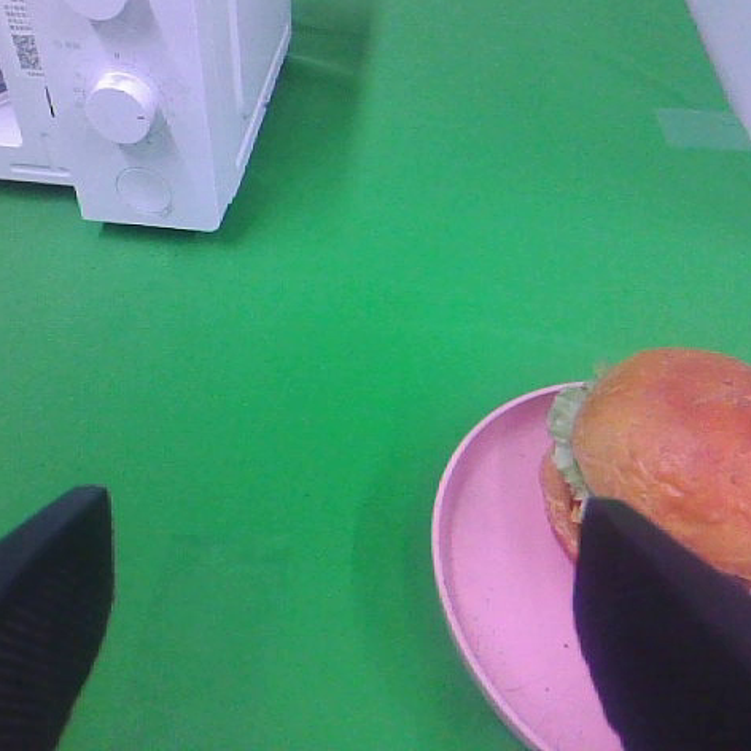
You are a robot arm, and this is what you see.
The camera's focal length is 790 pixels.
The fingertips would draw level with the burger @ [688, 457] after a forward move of 16.4 centimeters.
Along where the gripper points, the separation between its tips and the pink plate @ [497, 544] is 21.7 centimeters.
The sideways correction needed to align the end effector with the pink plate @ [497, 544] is 7.3 centimeters right.
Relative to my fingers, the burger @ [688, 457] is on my right.
